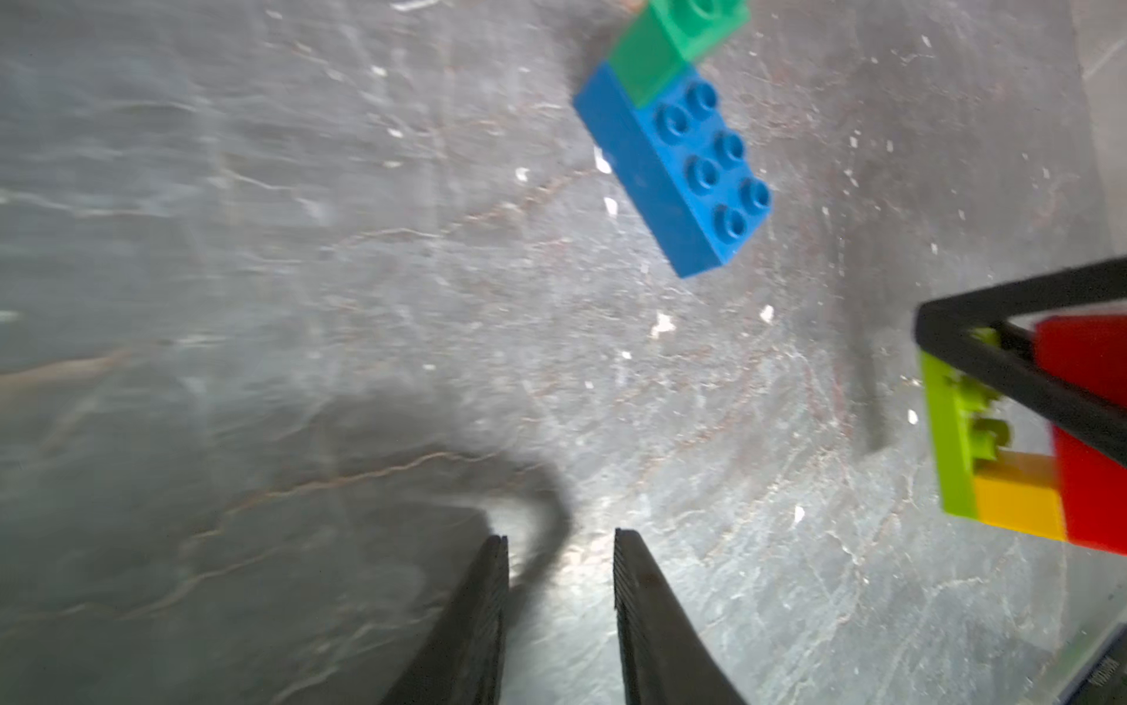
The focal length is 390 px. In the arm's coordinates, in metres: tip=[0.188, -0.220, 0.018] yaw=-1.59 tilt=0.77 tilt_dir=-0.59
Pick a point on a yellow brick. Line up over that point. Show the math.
Yellow brick: at (1015, 480)
Going straight down, the gripper lands at: (545, 548)
Gap right in the picture ≈ 0.142 m
Gap up in the picture ≈ 0.011 m
Picture right, in the arm's axes = (cos(yaw), sin(yaw)) = (cos(-1.59), sin(-1.59)) = (-0.019, -1.000)
Picture up, in the arm's axes = (-sin(yaw), cos(yaw)) = (1.000, -0.019)
Move = gap right * picture right + gap up * picture up = 0.142 * (-0.019, -1.000) + 0.011 * (1.000, -0.019) = (0.008, -0.142) m
New position = tip + move = (0.188, -0.220) + (0.008, -0.142) = (0.196, -0.362) m
Distance to move = sqrt(0.008^2 + (-0.142)^2) = 0.142 m
Lined up already (within 0.02 m)? 0.142 >= 0.02, so no
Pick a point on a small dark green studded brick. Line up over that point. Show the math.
Small dark green studded brick: at (678, 30)
Going straight down, the gripper lands at: (545, 548)
Gap right in the picture ≈ 0.013 m
Gap up in the picture ≈ 0.113 m
Picture right, in the arm's axes = (cos(yaw), sin(yaw)) = (cos(-1.59), sin(-1.59)) = (-0.019, -1.000)
Picture up, in the arm's axes = (-sin(yaw), cos(yaw)) = (1.000, -0.019)
Move = gap right * picture right + gap up * picture up = 0.013 * (-0.019, -1.000) + 0.113 * (1.000, -0.019) = (0.113, -0.015) m
New position = tip + move = (0.188, -0.220) + (0.113, -0.015) = (0.301, -0.235) m
Distance to move = sqrt(0.113^2 + (-0.015)^2) = 0.114 m
Lined up already (within 0.02 m)? 0.114 >= 0.02, so no
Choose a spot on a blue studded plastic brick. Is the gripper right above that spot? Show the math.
Blue studded plastic brick: at (671, 148)
Going straight down, the gripper lands at: (545, 548)
Gap right in the picture ≈ 0.028 m
Gap up in the picture ≈ 0.102 m
Picture right, in the arm's axes = (cos(yaw), sin(yaw)) = (cos(-1.59), sin(-1.59)) = (-0.019, -1.000)
Picture up, in the arm's axes = (-sin(yaw), cos(yaw)) = (1.000, -0.019)
Move = gap right * picture right + gap up * picture up = 0.028 * (-0.019, -1.000) + 0.102 * (1.000, -0.019) = (0.101, -0.030) m
New position = tip + move = (0.188, -0.220) + (0.101, -0.030) = (0.289, -0.250) m
Distance to move = sqrt(0.101^2 + (-0.030)^2) = 0.105 m
Lined up (within 0.02 m)? 0.105 >= 0.02, so no
